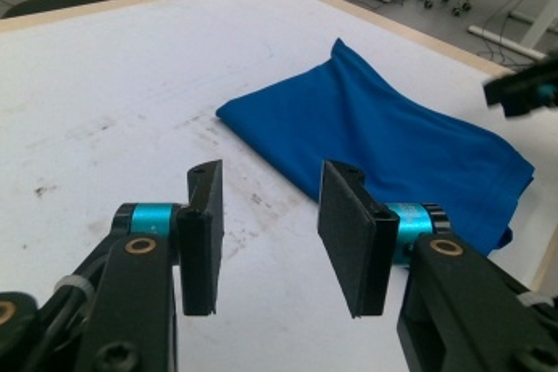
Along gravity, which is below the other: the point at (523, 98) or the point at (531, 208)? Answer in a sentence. It's the point at (531, 208).
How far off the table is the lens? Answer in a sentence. It's 187 mm up.
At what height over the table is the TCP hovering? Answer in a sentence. The drop is 100 mm.
